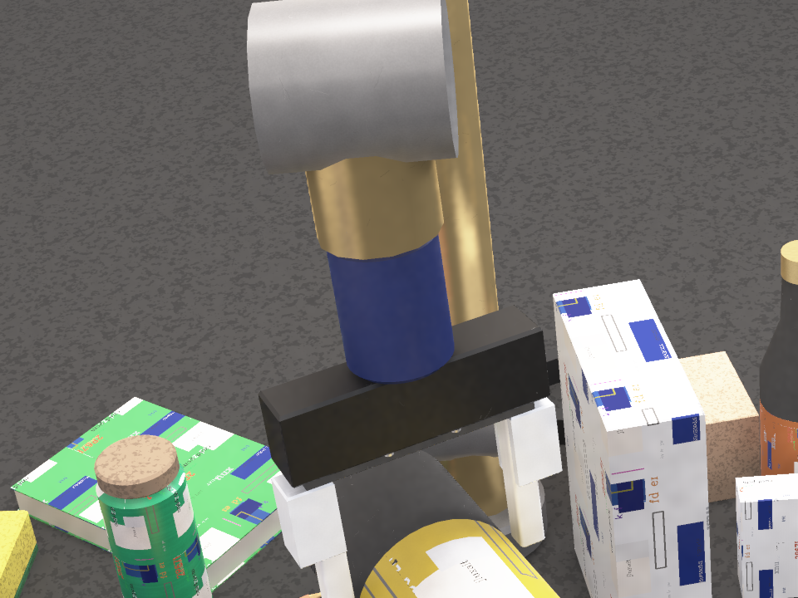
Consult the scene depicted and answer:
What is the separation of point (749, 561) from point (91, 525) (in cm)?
49.2

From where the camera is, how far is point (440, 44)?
28.14 inches

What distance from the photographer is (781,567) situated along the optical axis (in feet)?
3.981

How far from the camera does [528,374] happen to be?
83.2 centimetres

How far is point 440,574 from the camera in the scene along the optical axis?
0.829m

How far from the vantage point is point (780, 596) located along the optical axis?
4.025 feet

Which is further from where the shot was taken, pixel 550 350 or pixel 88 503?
pixel 550 350

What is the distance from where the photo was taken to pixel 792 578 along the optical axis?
3.996ft

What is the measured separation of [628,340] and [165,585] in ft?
1.190

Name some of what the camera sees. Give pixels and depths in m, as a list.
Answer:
- box (632, 448): 1.057 m

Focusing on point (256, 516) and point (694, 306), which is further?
point (694, 306)

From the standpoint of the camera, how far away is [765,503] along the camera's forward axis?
1186 mm

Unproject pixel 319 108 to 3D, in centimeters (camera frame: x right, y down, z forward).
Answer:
(-3.2, -7.7, 72.1)

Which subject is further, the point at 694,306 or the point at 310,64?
the point at 694,306

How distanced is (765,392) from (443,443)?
22.2 centimetres

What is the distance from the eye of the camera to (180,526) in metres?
1.217

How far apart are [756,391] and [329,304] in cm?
40.5

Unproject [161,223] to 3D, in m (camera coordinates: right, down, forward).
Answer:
(-0.238, -0.076, 1.805)
